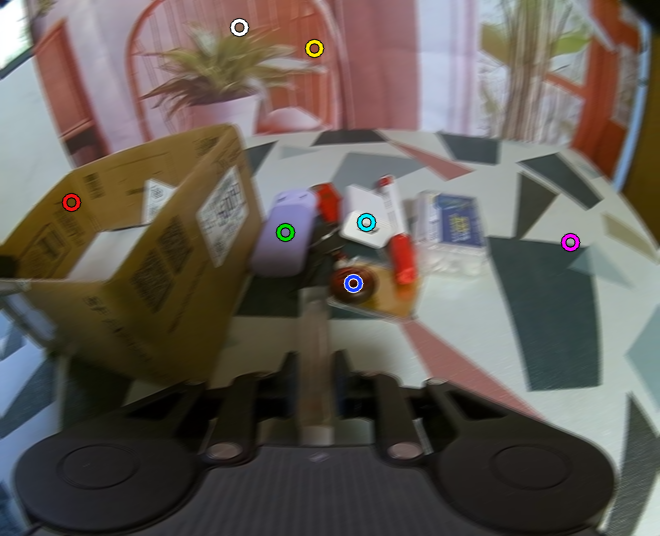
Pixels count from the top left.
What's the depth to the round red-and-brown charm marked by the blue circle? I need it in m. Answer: approx. 0.20 m
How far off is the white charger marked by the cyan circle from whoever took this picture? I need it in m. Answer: approx. 0.23 m
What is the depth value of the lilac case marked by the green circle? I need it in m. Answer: approx. 0.24 m
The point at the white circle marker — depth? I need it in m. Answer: approx. 0.35 m
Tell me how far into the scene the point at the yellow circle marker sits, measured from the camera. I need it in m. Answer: approx. 0.37 m
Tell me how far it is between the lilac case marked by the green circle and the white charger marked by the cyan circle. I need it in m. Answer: approx. 0.06 m
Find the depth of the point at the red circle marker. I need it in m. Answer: approx. 0.24 m
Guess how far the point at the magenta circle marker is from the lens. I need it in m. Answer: approx. 0.22 m
